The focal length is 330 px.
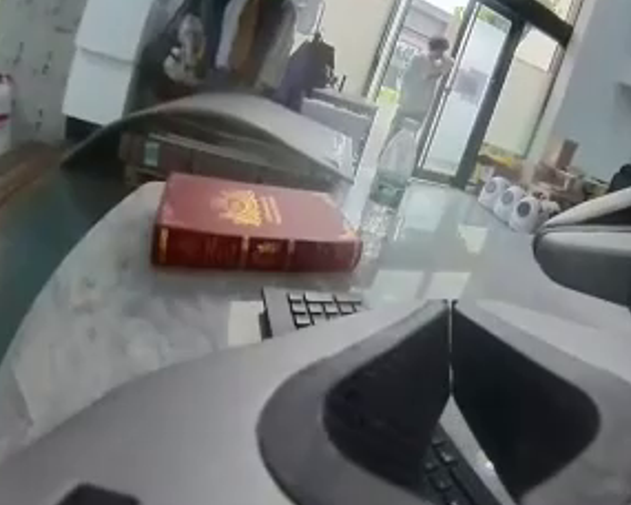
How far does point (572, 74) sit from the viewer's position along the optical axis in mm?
2927

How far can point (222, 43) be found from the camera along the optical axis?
7.332ft

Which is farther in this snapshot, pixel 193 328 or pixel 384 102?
pixel 384 102

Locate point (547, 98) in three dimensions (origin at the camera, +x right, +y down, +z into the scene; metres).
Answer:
(3.024, -1.931, 3.360)

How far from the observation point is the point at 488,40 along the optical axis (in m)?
2.999

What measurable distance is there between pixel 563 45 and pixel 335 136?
11.906 feet

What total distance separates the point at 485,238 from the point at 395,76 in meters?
3.005

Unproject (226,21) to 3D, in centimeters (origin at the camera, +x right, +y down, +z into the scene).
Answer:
(-77.1, -159.4, 216.6)

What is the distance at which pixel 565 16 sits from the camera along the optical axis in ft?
9.147

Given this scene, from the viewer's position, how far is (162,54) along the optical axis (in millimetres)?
2310

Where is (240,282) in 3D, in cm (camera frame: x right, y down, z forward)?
(-9.3, 3.8, 45.2)

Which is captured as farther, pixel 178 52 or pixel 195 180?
pixel 178 52

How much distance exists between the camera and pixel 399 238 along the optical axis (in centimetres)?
67.2

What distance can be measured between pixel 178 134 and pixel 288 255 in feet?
6.001

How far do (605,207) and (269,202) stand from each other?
1.559 ft

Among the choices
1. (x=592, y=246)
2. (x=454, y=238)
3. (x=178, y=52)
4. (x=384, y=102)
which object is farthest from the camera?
(x=384, y=102)

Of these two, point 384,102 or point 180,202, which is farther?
point 384,102

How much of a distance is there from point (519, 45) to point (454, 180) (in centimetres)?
198.9

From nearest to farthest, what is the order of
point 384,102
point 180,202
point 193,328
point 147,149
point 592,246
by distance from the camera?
point 592,246 → point 193,328 → point 180,202 → point 147,149 → point 384,102

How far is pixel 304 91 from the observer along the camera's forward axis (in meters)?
2.568

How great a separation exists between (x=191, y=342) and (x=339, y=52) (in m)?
3.343

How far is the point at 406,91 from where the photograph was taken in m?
3.217

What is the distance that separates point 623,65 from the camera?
2.853m
